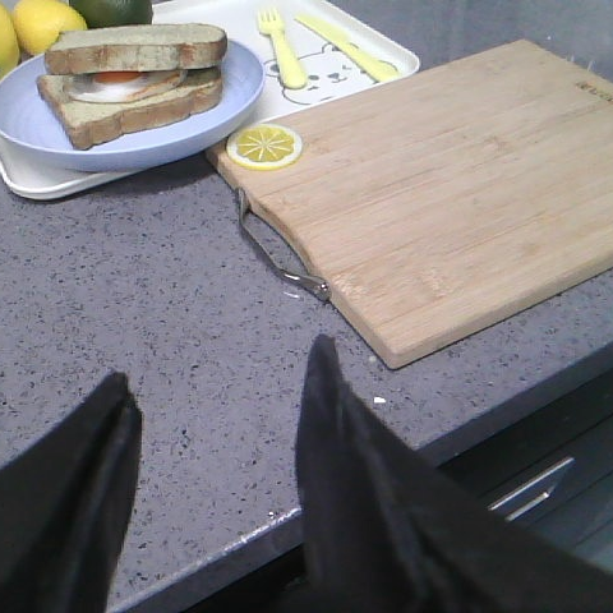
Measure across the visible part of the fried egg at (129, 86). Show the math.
True span ≈ 8.8 cm
Edge pixels: (68, 90), (177, 84)
Span in pixels = sqrt((177 - 68)^2 + (90 - 84)^2) = 109 px
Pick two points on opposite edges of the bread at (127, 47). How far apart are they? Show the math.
True span ≈ 13.9 cm
Edge pixels: (46, 51), (227, 44)
Span in pixels = sqrt((227 - 46)^2 + (51 - 44)^2) = 181 px
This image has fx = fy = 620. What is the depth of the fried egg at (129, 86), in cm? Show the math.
Distance = focal length * true span / span in pixels = 620 * 8.8 / 109 = 50.1 cm
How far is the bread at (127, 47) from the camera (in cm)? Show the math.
Distance = focal length * true span / span in pixels = 620 * 13.9 / 181 = 47.6 cm
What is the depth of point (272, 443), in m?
0.316
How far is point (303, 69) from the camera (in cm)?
58.9
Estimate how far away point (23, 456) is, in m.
0.086
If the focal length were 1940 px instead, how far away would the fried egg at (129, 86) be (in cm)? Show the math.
Distance = focal length * true span / span in pixels = 1940 * 8.8 / 109 = 156.6 cm
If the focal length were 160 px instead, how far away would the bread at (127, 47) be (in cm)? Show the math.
Distance = focal length * true span / span in pixels = 160 * 13.9 / 181 = 12.3 cm
